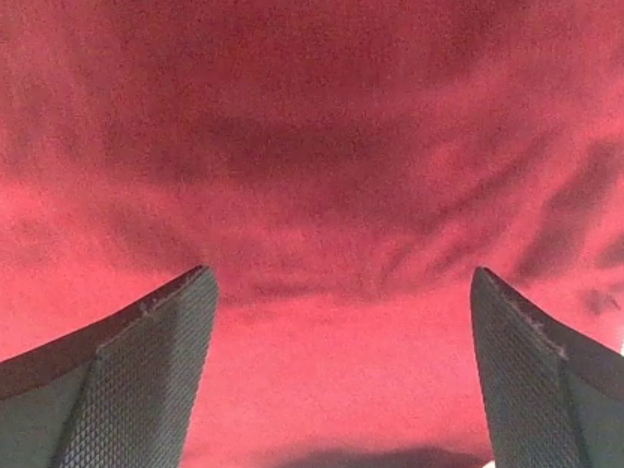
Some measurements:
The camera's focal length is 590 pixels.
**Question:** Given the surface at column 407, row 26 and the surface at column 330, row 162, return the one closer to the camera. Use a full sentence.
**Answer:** Looking at the surface at column 407, row 26 and the surface at column 330, row 162, what sits nearer the lens is the surface at column 407, row 26.

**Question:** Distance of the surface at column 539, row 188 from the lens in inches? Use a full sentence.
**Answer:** The surface at column 539, row 188 appears at a camera distance of 6.1 inches.

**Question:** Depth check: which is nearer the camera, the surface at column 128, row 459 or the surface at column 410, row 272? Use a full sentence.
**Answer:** Of the surface at column 410, row 272 and the surface at column 128, row 459, the one nearer the lens is the surface at column 128, row 459.

